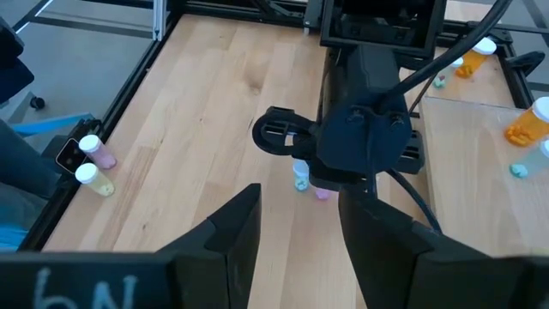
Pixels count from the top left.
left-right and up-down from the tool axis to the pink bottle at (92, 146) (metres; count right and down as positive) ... -0.269, 0.076
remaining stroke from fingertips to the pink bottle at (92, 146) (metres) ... 0.270
